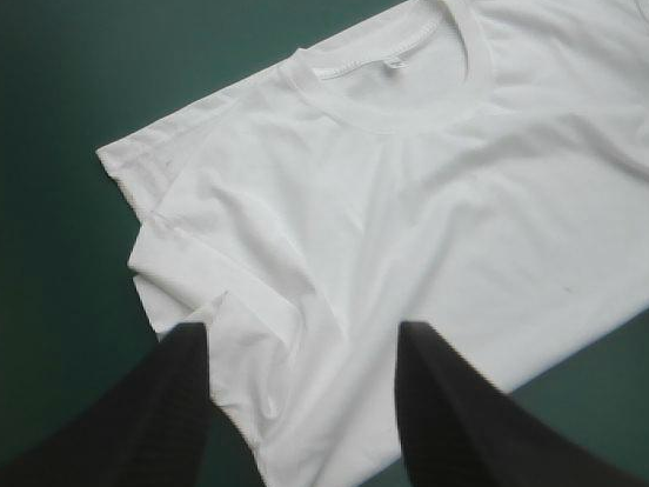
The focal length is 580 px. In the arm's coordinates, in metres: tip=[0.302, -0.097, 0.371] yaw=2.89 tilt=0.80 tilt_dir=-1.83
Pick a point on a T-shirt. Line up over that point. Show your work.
T-shirt: at (461, 165)
Going straight down, the gripper lands at: (309, 440)
Offset right in the picture ≈ 0.130 m
Offset up in the picture ≈ 0.205 m
Picture right, in the arm's axes = (cos(yaw), sin(yaw)) = (cos(2.89), sin(2.89)) = (-0.969, 0.249)
Picture up, in the arm's axes = (-sin(yaw), cos(yaw)) = (-0.249, -0.969)
Move = offset right × picture right + offset up × picture up = 0.130 × (-0.969, 0.249) + 0.205 × (-0.249, -0.969) = (-0.177, -0.166) m
New position = tip + move = (0.302, -0.097) + (-0.177, -0.166) = (0.125, -0.263) m
Length of the move = √((-0.177)² + (-0.166)²) = 0.243 m
Lined up already (within 0.02 m)? 0.243 ≥ 0.02, so no
